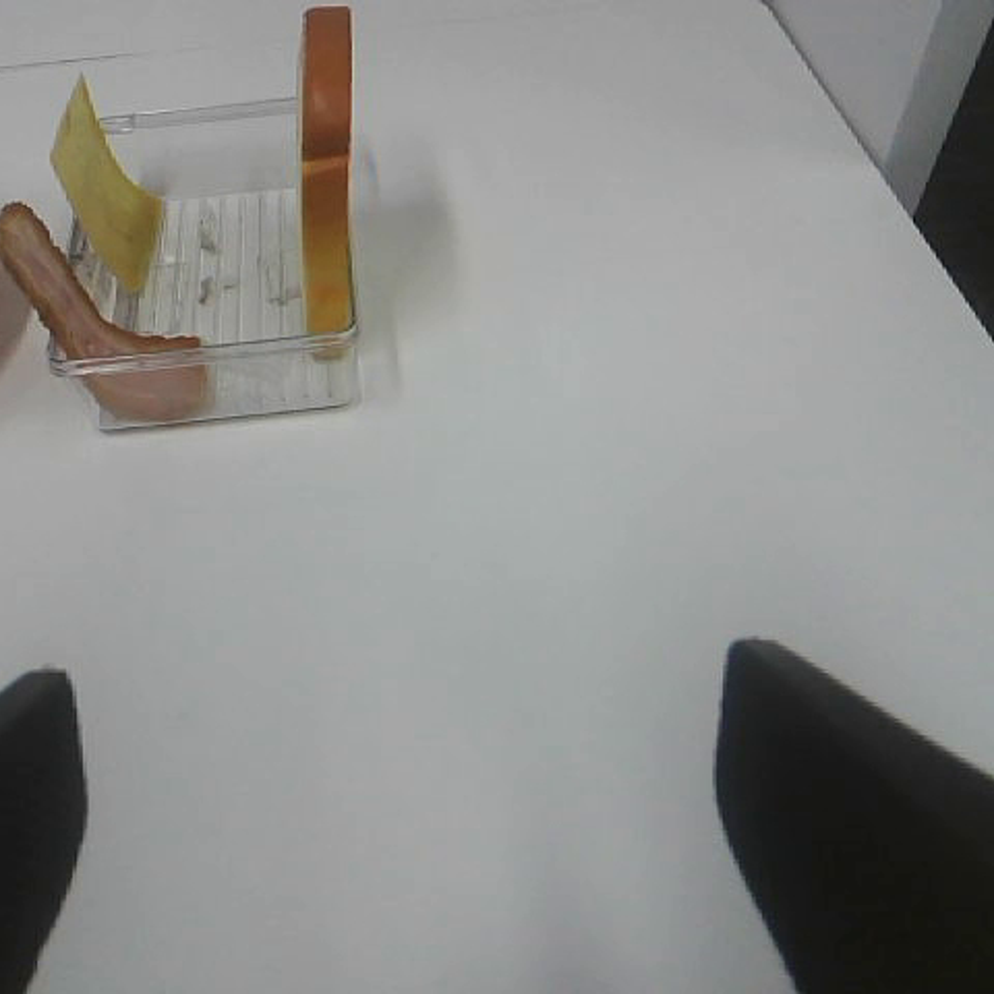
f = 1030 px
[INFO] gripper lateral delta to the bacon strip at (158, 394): Left: 9.5 centimeters
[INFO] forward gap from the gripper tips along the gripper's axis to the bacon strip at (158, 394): 34.1 centimeters
